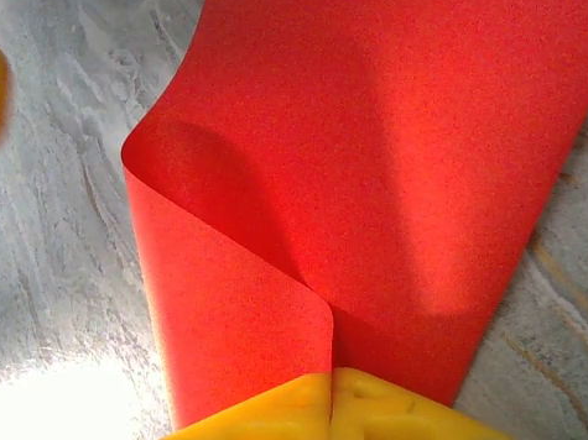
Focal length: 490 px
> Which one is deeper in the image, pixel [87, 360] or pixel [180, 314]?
Pixel [87, 360].
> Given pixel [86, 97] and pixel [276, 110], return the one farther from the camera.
Pixel [86, 97].
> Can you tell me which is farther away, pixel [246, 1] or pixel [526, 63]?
Pixel [246, 1].
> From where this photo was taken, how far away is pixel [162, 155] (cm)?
Around 13.3 cm.
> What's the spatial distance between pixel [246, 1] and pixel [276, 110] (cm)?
Around 2.9 cm.
